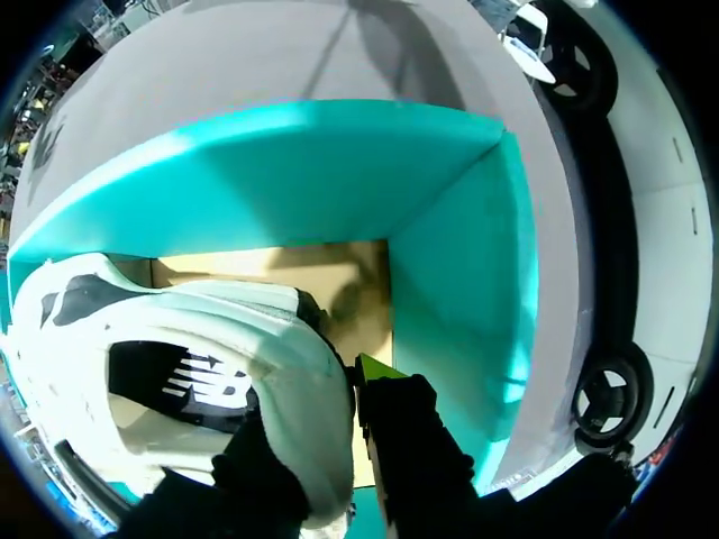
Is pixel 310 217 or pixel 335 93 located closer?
pixel 310 217

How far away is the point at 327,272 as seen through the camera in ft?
0.577

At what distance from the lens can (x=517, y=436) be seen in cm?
20.9

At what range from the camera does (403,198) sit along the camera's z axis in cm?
9.2

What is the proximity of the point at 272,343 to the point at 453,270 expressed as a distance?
7.0 cm

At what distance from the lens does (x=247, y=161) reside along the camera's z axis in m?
0.052

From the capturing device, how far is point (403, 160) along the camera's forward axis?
60 millimetres

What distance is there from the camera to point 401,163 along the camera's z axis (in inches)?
2.44

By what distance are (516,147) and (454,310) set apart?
64 mm

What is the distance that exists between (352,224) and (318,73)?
0.606 feet

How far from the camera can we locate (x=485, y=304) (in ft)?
0.215

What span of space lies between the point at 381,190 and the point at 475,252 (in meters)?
0.039

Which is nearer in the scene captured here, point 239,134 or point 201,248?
point 239,134

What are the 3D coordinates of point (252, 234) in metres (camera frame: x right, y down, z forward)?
(-0.057, -0.020, 0.127)

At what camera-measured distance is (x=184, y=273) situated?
0.166 meters

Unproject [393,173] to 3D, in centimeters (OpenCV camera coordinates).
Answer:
(1.3, -2.9, 6.9)

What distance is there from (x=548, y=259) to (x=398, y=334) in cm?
20.5

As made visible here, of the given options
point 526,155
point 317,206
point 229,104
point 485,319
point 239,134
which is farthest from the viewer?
point 526,155

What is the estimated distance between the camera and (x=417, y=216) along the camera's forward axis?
11.7cm

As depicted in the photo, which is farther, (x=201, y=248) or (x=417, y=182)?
(x=201, y=248)

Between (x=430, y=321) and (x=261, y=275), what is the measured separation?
0.410 ft

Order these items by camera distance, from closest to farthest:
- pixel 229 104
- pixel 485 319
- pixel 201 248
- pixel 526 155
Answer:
pixel 485 319 < pixel 201 248 < pixel 229 104 < pixel 526 155

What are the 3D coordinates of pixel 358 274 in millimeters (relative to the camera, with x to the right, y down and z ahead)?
(5, 4, 178)
